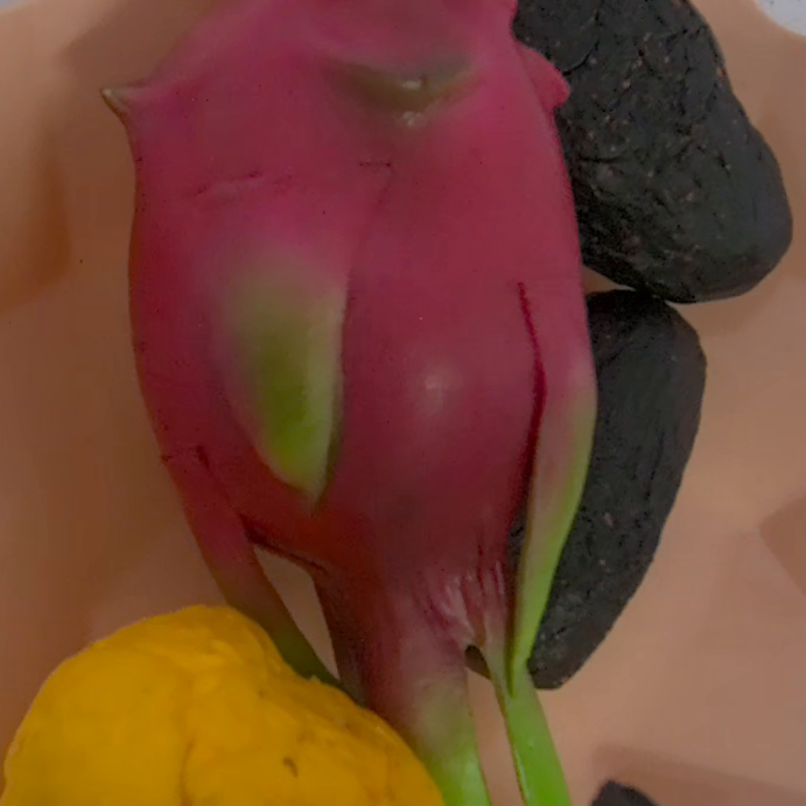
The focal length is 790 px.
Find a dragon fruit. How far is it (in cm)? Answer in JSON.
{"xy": [357, 308], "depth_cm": 11.6}
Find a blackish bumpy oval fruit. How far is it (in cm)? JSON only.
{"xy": [677, 177], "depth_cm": 15.8}
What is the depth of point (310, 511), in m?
0.127
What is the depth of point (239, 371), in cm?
12.2
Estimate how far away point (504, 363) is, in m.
0.117
